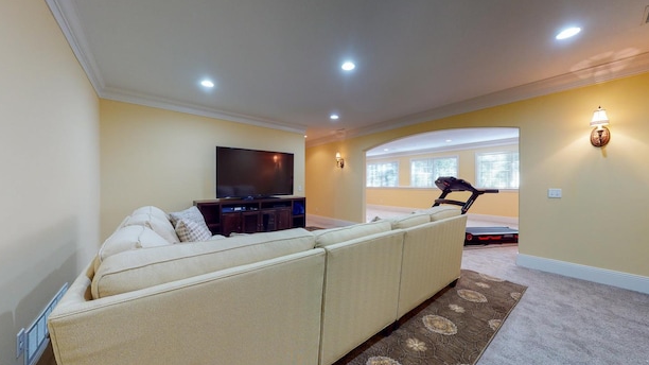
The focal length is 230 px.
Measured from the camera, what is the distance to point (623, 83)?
103 inches

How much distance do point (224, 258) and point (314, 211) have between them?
19.0 feet

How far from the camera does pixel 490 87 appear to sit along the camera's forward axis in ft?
10.4

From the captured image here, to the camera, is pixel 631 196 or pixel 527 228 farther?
pixel 527 228

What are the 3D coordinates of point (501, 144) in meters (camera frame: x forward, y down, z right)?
(6.63, -1.06, 5.00)

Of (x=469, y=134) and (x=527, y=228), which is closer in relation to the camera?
(x=527, y=228)

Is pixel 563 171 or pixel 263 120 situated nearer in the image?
pixel 563 171

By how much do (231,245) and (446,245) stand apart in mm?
2052

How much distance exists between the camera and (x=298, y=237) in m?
1.29

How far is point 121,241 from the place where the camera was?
40.1 inches

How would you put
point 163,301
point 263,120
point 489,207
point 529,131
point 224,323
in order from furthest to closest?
point 489,207 > point 263,120 > point 529,131 > point 224,323 > point 163,301

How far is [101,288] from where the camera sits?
0.75m

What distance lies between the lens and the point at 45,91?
1.56 m

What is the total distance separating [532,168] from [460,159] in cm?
454

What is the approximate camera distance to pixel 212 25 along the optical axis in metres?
1.96

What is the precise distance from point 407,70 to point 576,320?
282 centimetres

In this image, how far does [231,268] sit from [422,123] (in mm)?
4357

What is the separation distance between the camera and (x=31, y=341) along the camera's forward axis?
132 centimetres

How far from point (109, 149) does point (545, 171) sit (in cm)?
598

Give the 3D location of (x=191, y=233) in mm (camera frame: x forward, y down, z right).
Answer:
(2012, 444, -1147)

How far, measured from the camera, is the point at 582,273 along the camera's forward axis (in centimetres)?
283

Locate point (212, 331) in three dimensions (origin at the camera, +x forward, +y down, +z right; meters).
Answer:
(0.91, 0.58, -0.44)

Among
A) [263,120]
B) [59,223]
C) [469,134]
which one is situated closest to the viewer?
[59,223]
